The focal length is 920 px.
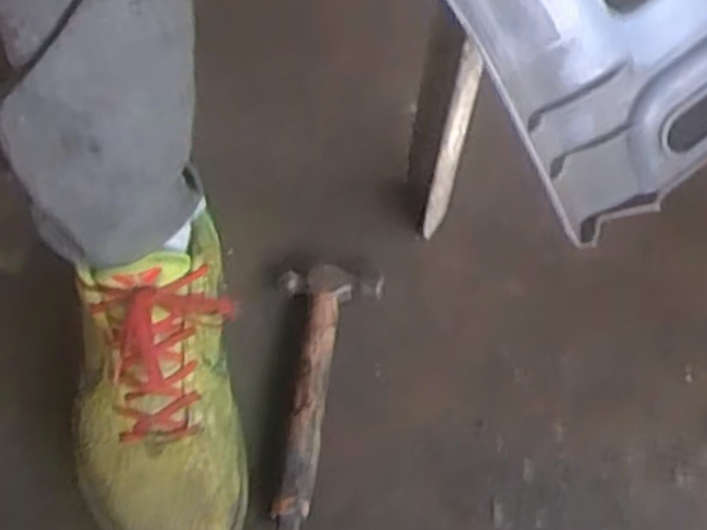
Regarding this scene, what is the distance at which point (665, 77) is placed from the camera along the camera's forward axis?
0.32m

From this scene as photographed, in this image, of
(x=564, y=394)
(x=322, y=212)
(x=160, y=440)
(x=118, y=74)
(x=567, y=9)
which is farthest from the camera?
(x=322, y=212)

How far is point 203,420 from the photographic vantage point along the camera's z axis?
1.911 feet

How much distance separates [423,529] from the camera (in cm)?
59.5

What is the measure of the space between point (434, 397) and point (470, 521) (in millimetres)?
90

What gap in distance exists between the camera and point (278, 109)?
80.4 cm

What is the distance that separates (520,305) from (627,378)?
9.2cm

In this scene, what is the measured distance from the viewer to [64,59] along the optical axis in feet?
1.52

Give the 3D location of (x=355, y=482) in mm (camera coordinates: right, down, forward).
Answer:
(2, 145, 611)

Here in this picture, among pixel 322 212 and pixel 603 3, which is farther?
pixel 322 212

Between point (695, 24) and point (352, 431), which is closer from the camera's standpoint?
point (695, 24)

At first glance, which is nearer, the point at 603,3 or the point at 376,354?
the point at 603,3

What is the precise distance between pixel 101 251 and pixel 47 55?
11.6 cm

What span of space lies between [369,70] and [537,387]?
32.7cm

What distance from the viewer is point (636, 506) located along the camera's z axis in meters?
0.60

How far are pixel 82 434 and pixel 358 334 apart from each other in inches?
7.76

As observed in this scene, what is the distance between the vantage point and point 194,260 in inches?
22.95

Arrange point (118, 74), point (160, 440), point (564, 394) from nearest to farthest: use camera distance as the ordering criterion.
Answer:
point (118, 74) → point (160, 440) → point (564, 394)

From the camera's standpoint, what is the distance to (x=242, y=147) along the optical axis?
0.79m

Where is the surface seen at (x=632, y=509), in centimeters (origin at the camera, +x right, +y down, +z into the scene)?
(18.5, 16.3, 60.0)

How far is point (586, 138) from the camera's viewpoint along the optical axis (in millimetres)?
321

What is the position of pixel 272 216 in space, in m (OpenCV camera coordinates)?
(-0.067, -0.040, 0.770)

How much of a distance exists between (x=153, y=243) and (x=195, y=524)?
0.17m
